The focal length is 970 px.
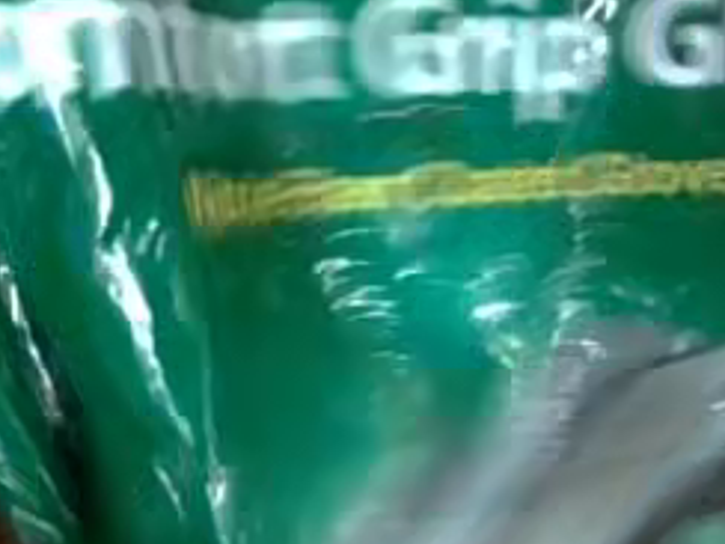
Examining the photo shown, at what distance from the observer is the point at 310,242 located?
17.3 centimetres

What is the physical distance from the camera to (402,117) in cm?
17.6

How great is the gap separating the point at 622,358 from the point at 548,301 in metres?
0.019

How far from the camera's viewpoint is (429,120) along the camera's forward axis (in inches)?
6.99

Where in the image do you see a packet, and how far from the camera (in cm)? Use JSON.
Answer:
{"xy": [467, 346], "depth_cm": 18.3}

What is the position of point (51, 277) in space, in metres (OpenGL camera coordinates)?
(-0.053, -0.001, -0.159)

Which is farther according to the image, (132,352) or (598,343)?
(598,343)

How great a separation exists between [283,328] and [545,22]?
7.4 cm

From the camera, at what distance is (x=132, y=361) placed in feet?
0.520

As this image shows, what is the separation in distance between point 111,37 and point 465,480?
0.102 meters

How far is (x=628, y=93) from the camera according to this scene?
18.9 cm

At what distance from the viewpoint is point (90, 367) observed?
0.158m

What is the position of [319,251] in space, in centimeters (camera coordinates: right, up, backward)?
(-0.8, 0.4, -17.4)

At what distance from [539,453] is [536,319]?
2.5cm

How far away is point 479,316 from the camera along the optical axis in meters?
0.183

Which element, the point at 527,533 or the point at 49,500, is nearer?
the point at 49,500

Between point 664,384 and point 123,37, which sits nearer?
point 123,37

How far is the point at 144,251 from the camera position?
0.532 ft
